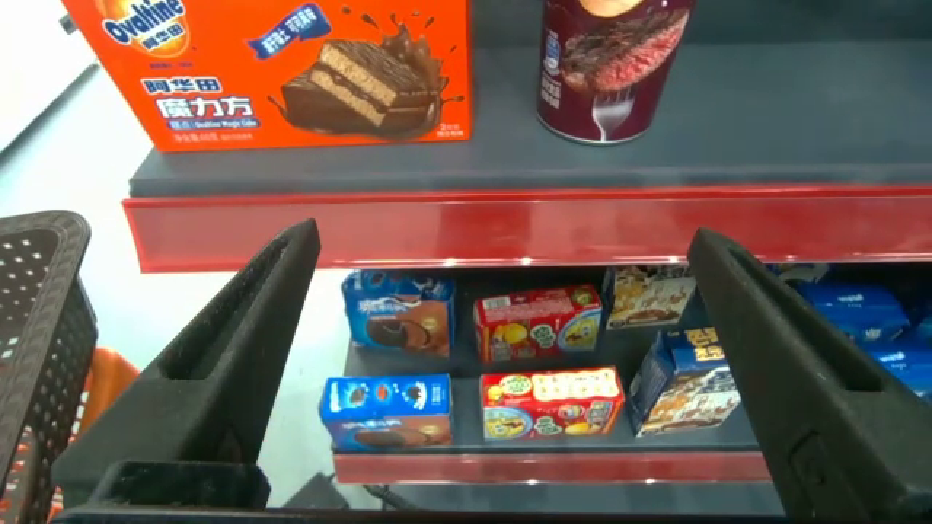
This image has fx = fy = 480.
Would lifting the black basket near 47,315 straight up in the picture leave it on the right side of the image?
no
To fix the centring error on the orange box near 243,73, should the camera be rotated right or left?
left
